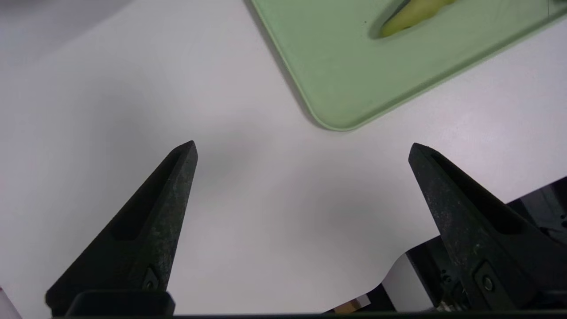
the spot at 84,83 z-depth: 12 inches
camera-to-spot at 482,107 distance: 11 inches
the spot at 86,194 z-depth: 13 inches
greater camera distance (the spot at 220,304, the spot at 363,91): the spot at 220,304
